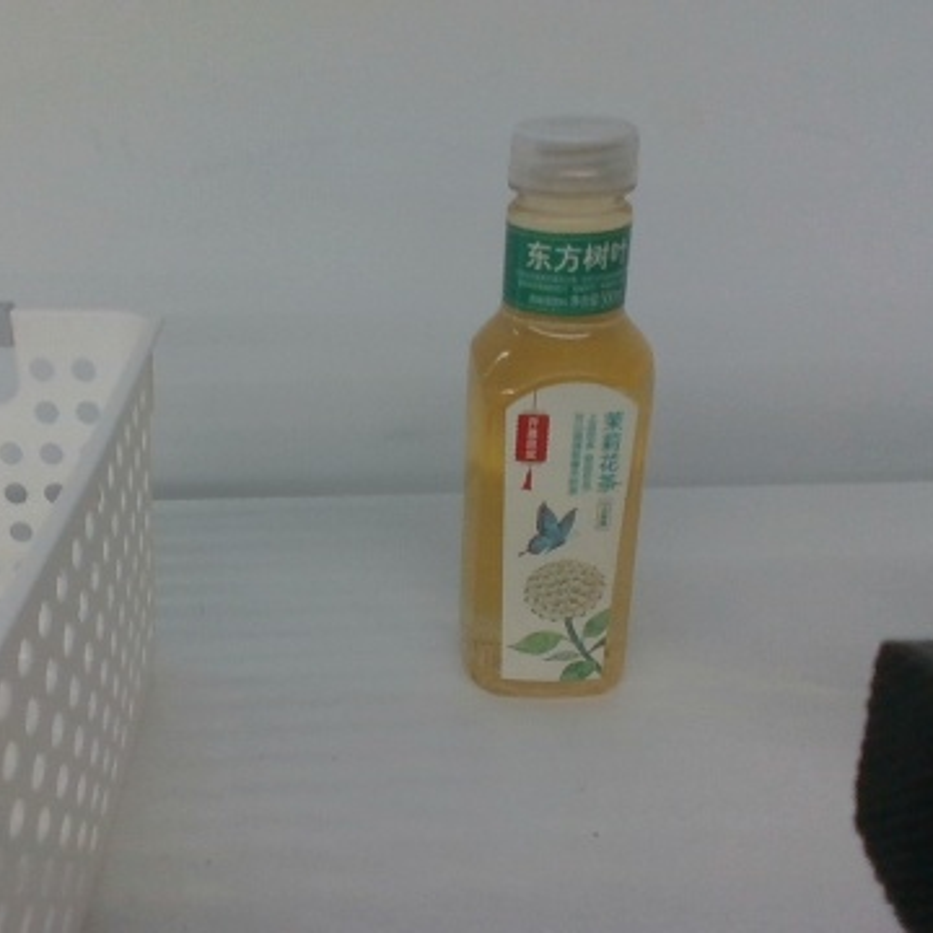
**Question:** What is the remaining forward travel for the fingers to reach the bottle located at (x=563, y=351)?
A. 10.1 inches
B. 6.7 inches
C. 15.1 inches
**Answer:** A. 10.1 inches

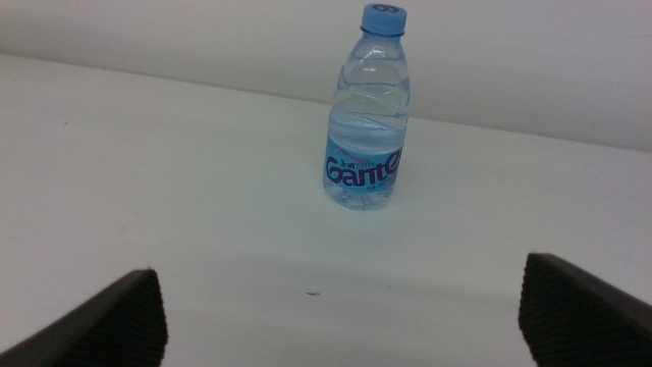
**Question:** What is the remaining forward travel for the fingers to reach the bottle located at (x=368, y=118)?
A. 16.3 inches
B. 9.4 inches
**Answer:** B. 9.4 inches

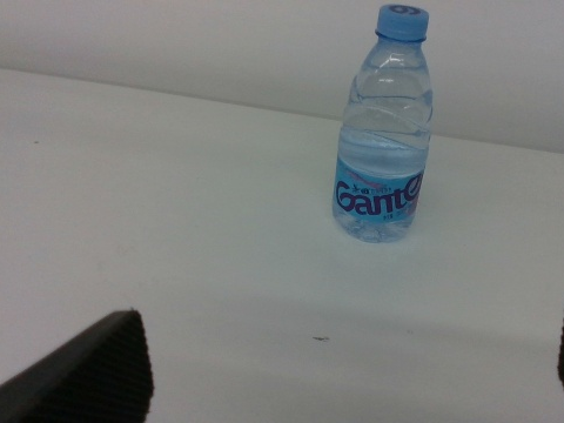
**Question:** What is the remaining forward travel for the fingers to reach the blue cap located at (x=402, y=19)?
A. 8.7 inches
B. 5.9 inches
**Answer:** A. 8.7 inches

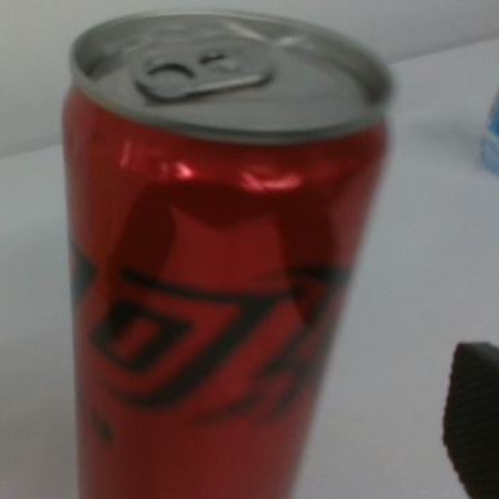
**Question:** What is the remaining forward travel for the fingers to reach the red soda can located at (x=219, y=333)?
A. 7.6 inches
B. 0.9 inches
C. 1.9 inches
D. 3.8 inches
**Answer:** D. 3.8 inches

